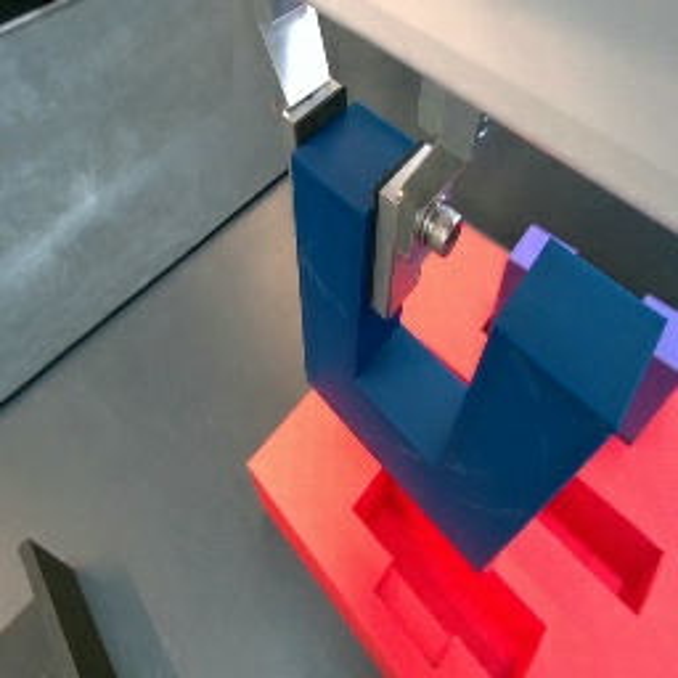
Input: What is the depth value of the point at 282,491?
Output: roughly 25.0 cm
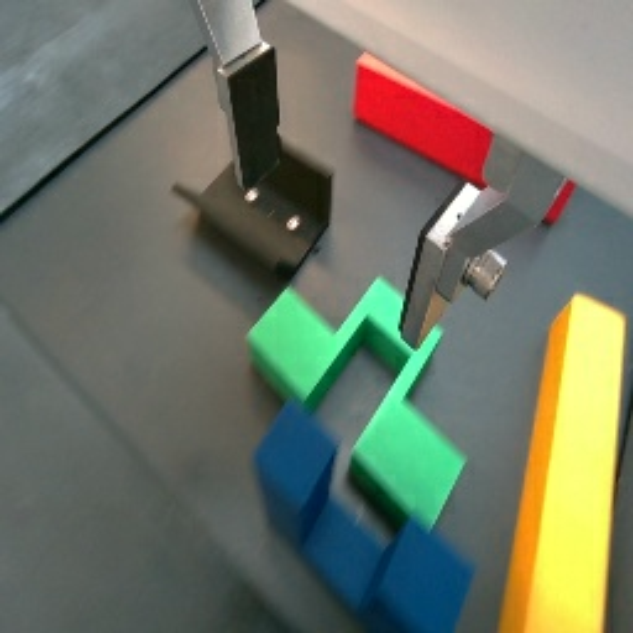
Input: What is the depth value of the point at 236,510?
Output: roughly 26.7 cm
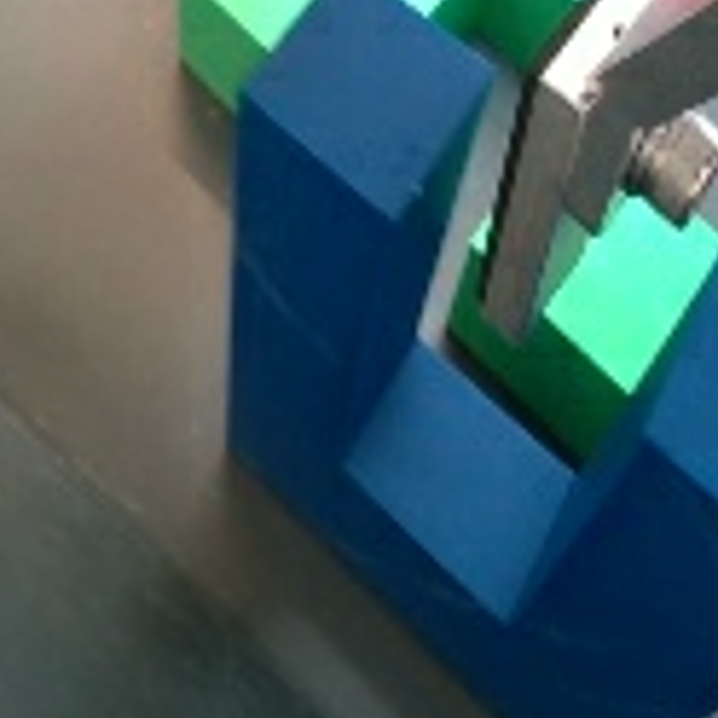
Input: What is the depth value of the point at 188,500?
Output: roughly 21.9 cm
